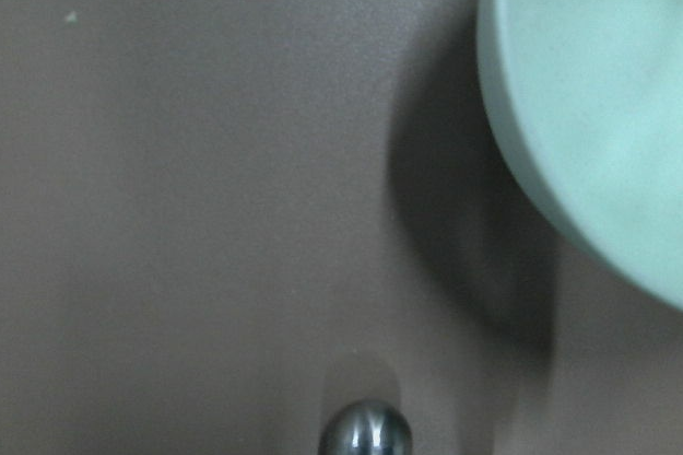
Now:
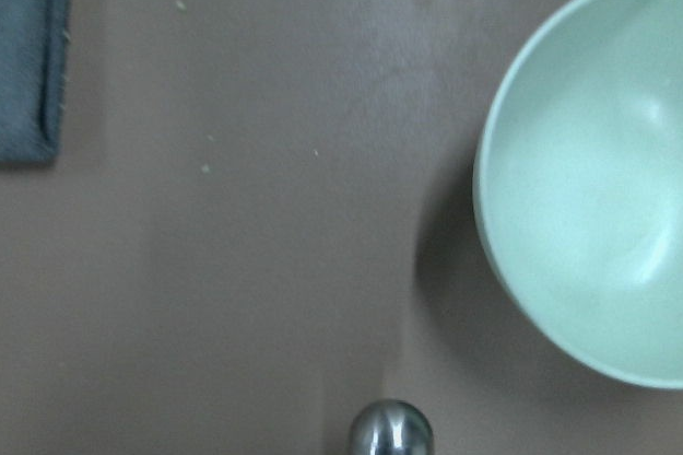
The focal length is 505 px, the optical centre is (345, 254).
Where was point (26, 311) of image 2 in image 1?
out of view
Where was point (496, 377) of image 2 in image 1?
[412, 233]
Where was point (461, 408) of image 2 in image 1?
[344, 293]
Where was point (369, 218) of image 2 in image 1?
out of view
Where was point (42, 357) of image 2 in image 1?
out of view
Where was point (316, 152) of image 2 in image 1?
out of view
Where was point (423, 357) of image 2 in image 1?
[268, 196]
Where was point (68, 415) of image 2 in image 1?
out of view
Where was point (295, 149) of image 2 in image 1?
out of view
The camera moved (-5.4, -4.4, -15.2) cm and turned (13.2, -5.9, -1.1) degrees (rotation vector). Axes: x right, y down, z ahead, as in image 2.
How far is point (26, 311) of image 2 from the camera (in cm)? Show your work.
In image 1: out of view, so can't triangulate
Depth ≈ 30.8 cm
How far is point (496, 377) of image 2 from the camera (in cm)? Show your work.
In image 1: (412, 233)
Lens distortion: small
With the camera's turn undone = (412, 233) rotated by (-13.2, 5.9, 1.1) degrees = (467, 353)
Disparity in x = 467 - 496 = -29 px
Pixels from centre = 467 - 345 = 122 px
Depth = (focal length * move right - pixels from centre * move ahead) / disparity = (505 * (-5.4) - 122 * (-15.2)) / (-29) = (-2727 - (-1854.4)) / (-29) = -872.6 / (-29) = 30.1 cm
